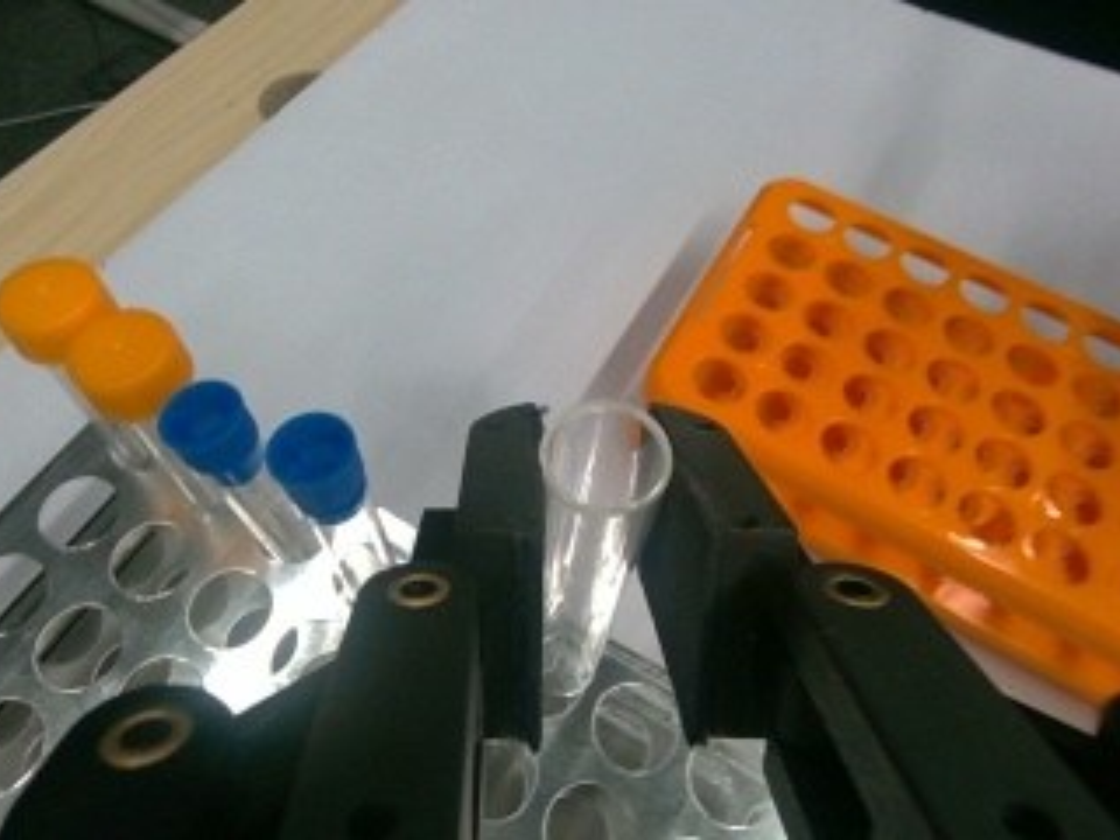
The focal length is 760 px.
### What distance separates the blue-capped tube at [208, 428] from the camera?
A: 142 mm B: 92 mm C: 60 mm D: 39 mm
A: 142 mm

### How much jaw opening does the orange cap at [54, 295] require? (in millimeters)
20 mm

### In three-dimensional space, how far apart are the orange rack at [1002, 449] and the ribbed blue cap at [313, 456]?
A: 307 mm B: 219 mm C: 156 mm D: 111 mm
B: 219 mm

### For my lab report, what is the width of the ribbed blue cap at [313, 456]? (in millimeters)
14 mm

